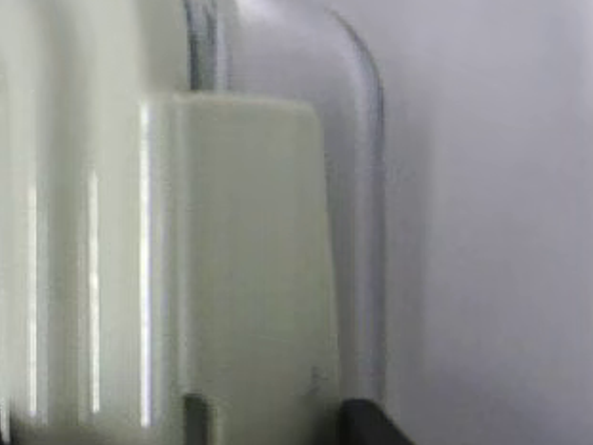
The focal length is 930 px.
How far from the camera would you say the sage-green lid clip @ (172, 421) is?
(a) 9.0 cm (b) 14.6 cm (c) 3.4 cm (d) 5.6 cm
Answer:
a
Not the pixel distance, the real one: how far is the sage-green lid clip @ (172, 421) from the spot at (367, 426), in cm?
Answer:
2.7 cm
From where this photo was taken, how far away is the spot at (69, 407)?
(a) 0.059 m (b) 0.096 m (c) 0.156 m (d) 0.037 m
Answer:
b
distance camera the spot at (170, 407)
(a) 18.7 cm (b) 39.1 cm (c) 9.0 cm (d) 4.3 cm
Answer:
c
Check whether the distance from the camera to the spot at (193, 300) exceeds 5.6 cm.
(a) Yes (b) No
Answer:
a
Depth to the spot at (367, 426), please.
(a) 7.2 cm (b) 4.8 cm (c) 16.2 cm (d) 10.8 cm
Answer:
d
